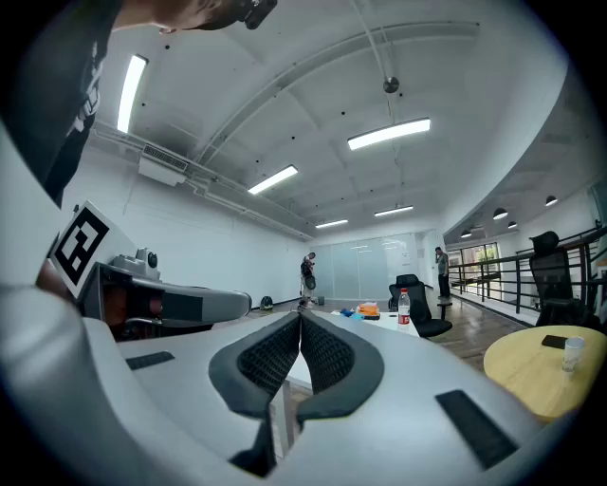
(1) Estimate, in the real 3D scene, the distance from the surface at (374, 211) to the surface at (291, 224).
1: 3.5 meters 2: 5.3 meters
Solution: 1
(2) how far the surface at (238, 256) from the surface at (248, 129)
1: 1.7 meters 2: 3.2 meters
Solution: 2
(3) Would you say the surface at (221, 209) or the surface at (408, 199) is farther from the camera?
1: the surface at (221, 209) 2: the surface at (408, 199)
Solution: 2
